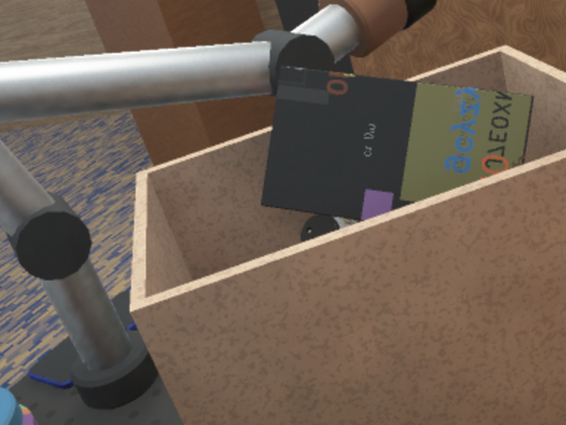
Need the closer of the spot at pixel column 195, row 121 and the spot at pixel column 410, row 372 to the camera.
the spot at pixel column 410, row 372
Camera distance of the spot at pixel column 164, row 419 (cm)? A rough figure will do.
65 cm
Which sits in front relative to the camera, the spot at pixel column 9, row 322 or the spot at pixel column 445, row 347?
the spot at pixel column 445, row 347
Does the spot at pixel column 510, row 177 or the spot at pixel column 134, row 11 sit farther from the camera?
the spot at pixel column 134, row 11
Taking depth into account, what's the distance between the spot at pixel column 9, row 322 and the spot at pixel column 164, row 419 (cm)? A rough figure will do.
187 cm
